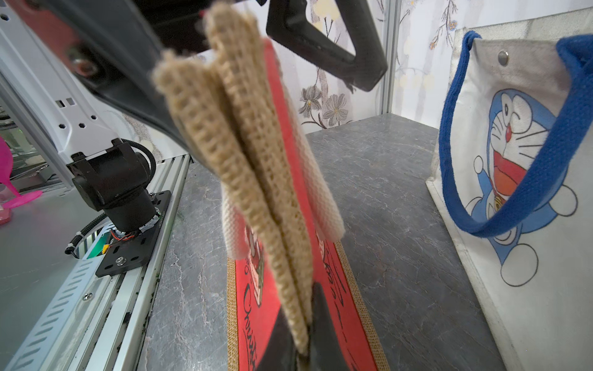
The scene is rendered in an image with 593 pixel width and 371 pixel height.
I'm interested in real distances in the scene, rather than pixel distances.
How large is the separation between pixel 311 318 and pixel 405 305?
0.728 feet

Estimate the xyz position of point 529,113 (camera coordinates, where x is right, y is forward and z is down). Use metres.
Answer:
(0.193, 0.176, -0.053)

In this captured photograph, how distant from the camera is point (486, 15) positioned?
1.538 ft

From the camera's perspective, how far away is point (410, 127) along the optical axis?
25.73 inches

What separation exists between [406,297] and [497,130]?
19.4 centimetres

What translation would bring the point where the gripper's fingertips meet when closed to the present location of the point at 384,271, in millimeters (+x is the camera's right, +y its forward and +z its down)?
(108, 179, 61)

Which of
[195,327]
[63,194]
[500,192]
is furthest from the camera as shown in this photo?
[63,194]

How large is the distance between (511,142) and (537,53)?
76mm

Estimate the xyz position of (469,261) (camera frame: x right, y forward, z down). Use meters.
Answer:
(0.214, 0.267, 0.097)

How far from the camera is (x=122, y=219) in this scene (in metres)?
0.36

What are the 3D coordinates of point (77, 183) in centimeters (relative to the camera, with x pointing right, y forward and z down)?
(-31.8, 29.6, 0.4)

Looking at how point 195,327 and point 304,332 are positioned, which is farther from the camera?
point 195,327

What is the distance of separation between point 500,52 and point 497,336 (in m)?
0.25

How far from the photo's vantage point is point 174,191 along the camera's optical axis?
0.51 metres

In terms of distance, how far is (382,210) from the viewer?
1.204ft

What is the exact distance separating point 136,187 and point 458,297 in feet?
1.61

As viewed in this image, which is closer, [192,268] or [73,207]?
[192,268]

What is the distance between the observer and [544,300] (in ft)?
0.60

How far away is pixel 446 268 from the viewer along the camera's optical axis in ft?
0.87

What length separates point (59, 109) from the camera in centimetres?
26.9

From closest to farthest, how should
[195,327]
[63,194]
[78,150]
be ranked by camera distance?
[195,327]
[78,150]
[63,194]

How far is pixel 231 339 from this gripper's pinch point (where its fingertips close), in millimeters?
192

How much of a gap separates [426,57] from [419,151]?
30.8 cm

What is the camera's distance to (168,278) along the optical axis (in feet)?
1.02

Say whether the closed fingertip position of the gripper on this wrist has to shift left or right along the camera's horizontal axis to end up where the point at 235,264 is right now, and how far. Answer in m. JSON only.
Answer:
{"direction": "left", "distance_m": 0.094}

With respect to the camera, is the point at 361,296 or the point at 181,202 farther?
the point at 181,202

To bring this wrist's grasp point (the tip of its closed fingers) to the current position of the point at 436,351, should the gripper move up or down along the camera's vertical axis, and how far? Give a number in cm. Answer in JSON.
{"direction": "down", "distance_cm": 10.3}
